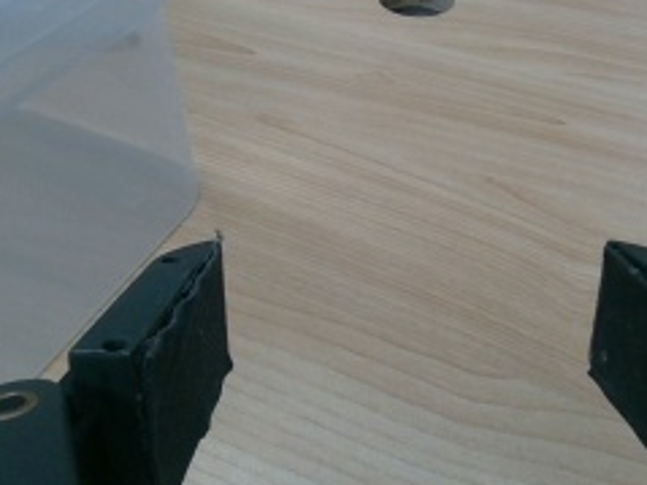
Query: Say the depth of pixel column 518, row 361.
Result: 198 mm
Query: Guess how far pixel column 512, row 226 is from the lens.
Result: 241 mm
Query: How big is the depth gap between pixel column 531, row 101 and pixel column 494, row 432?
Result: 121 mm
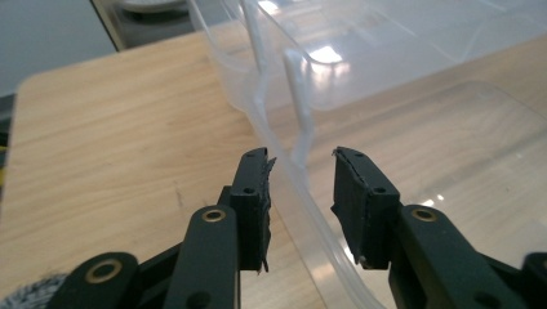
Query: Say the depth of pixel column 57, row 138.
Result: 306 mm
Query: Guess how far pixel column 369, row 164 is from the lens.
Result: 91 mm
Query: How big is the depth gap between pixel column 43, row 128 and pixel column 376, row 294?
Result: 117 mm
